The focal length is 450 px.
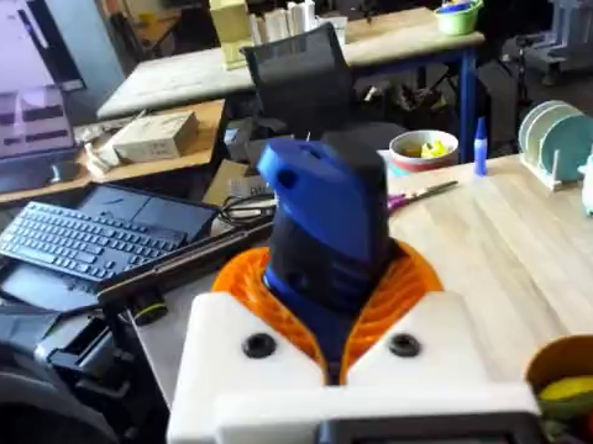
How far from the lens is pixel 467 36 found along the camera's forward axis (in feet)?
6.956

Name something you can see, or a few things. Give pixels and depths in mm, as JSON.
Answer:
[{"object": "black office chair", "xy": [297, 67], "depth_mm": 2012}, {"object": "keyboard", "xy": [92, 234], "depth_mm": 887}]

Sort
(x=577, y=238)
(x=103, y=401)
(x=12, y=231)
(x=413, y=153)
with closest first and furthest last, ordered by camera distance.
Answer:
(x=103, y=401) < (x=577, y=238) < (x=12, y=231) < (x=413, y=153)

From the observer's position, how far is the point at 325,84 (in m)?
2.023

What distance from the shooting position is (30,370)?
0.436 metres

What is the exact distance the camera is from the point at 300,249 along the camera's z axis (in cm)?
16.0

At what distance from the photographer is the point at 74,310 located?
0.436 m

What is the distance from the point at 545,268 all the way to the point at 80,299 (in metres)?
0.760

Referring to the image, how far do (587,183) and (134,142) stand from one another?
1.281m

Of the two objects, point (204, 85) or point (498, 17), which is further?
point (498, 17)

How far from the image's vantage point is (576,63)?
3161 millimetres

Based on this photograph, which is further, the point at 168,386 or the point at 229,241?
the point at 229,241

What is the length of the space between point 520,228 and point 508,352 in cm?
26.7

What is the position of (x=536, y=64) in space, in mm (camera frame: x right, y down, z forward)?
(1850, -1215, 3351)

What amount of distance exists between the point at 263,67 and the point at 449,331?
2.018 m

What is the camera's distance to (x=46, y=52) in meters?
1.646

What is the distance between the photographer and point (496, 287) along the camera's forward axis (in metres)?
0.635

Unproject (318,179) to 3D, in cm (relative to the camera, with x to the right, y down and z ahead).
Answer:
(0.7, -1.4, 15.2)
